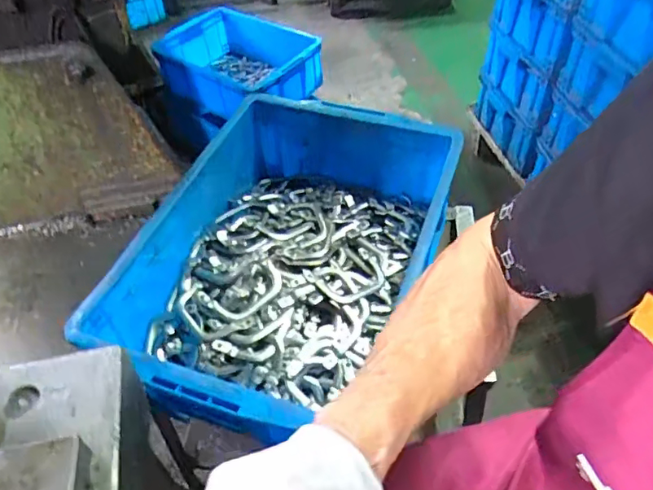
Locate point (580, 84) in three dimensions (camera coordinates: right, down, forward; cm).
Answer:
(55.2, -34.9, 116.6)

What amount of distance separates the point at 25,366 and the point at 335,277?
1.274 feet

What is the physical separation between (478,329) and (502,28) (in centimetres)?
119.1

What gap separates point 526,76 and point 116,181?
47.80 inches

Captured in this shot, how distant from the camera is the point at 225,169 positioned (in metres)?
0.869

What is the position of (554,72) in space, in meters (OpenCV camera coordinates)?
(0.527, -0.398, 1.244)

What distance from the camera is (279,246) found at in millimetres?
769

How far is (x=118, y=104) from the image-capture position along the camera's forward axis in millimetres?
1517

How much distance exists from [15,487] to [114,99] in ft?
4.312

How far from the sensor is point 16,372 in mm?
463

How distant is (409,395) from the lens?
33.3 cm

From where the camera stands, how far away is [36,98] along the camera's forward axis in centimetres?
144.9

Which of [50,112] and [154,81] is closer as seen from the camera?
[50,112]

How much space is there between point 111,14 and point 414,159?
991mm

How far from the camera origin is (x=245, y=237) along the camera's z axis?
786 mm

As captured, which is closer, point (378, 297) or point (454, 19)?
point (378, 297)

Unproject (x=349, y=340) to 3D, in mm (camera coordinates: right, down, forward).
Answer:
(30, 122, 684)

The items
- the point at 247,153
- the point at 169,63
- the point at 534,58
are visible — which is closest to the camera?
the point at 247,153

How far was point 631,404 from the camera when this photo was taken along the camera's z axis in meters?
0.295

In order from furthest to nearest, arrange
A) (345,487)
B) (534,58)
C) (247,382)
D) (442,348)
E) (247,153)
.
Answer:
(534,58), (247,153), (247,382), (442,348), (345,487)

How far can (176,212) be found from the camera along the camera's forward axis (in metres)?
0.745

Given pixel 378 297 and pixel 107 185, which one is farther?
pixel 107 185

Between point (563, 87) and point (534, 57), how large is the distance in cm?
11.1
